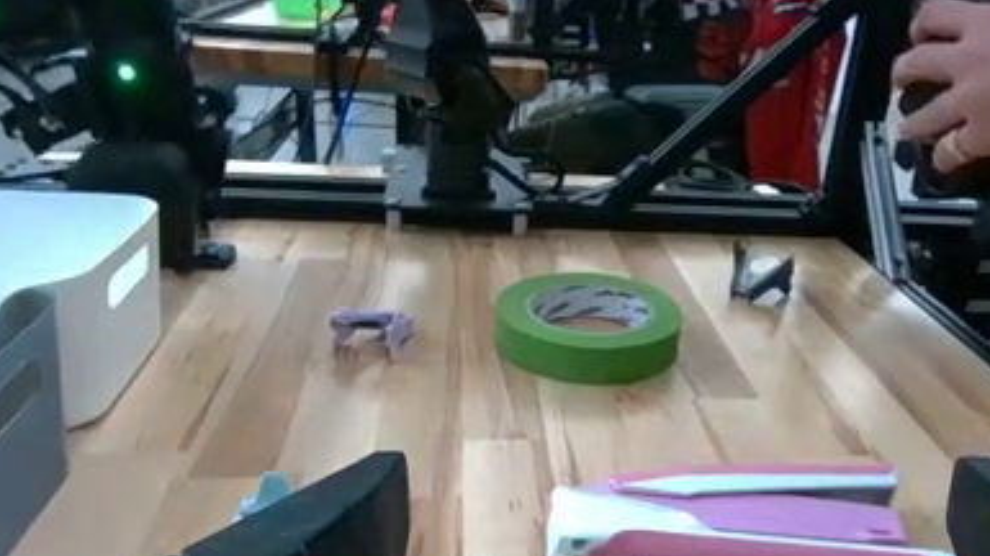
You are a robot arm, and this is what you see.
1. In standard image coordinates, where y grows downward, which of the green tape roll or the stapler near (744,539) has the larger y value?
the stapler
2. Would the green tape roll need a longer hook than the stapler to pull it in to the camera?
yes
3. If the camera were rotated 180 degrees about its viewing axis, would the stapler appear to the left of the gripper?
yes
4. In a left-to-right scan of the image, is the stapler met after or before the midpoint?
after
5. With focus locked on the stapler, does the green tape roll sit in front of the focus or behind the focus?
behind the focus
